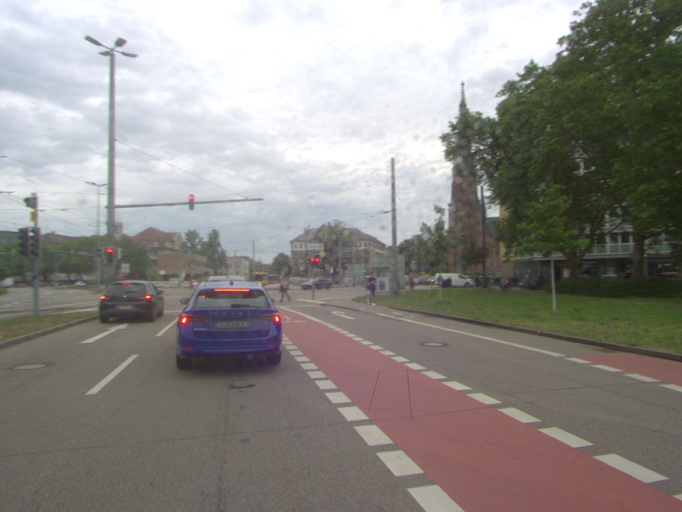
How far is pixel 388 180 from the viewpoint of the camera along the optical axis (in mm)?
33248

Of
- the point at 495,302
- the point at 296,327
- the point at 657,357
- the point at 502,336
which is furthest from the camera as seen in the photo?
the point at 495,302

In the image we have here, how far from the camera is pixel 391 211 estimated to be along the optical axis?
3321cm

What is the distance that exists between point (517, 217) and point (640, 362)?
107 ft

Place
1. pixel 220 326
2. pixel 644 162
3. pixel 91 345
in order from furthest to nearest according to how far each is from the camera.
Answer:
pixel 644 162 → pixel 91 345 → pixel 220 326

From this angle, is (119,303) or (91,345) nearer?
(91,345)

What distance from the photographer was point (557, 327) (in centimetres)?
1225

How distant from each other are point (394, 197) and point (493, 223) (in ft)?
54.5

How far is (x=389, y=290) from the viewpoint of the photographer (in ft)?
109

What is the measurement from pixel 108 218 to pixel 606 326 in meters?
23.4

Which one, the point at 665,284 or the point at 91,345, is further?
the point at 665,284

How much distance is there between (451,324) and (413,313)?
4.38 meters

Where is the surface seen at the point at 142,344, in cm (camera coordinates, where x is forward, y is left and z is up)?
(982, 451, -194)

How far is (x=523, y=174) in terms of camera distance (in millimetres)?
30225

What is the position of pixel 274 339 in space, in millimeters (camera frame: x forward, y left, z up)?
(6825, 1049, -1275)

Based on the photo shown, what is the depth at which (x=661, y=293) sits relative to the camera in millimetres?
26896

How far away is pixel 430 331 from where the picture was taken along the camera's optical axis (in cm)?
1254

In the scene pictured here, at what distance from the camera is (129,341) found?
10.3 m

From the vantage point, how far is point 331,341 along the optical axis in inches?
412

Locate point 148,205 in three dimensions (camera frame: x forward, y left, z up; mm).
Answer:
(24130, 10632, 2697)

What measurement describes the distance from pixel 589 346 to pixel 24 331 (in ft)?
46.1

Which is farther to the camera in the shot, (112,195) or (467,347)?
(112,195)

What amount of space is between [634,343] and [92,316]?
17016 millimetres
